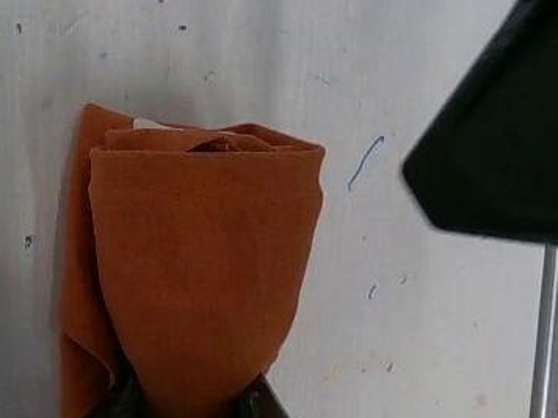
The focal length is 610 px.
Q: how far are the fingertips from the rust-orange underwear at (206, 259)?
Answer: around 1.7 inches
